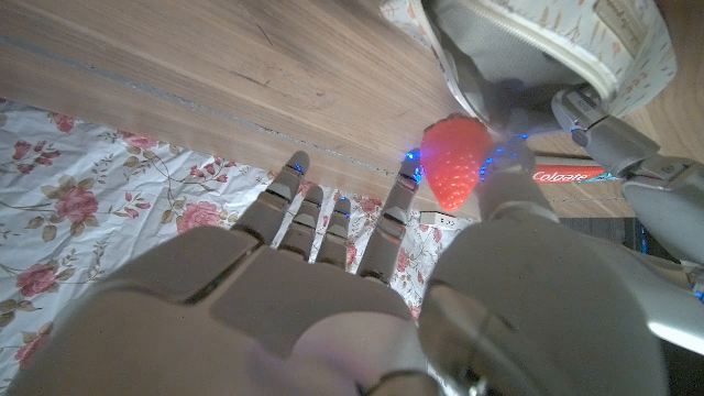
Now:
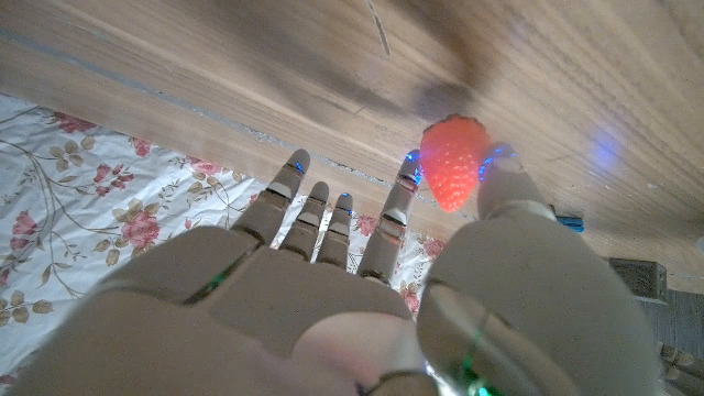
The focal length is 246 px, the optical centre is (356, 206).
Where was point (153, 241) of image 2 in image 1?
[93, 215]
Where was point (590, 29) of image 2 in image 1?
[367, 38]
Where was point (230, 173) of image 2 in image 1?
[167, 146]
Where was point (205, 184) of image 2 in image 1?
[141, 157]
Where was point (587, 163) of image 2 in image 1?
[418, 116]
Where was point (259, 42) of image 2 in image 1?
[182, 33]
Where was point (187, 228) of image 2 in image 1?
[128, 201]
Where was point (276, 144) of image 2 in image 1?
[208, 113]
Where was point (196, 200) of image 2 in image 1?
[134, 174]
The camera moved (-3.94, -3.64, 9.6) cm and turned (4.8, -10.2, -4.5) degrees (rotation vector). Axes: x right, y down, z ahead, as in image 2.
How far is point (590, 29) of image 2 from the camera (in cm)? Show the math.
Match in image 1: (367, 38)
Lens distortion: small, but non-square pixels can throw off triangulation
Depth by eye: about 9.6 cm
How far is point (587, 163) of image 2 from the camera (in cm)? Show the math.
Match in image 1: (418, 116)
Lens distortion: small
Without the rotation = (418, 116) rotated by (-4.8, 10.2, 4.5) degrees = (471, 141)
Shift in x = 471 - 587 = -116 px
Pixels from centre = 471 - 356 = 115 px
Depth = (focal length * move right - pixels from centre * move ahead) / shift = (246 * (-3.94) - 115 * 9.6) / (-116) = (-969.24 - 1104) / (-116) = -2073.24 / (-116) = 17.9 cm
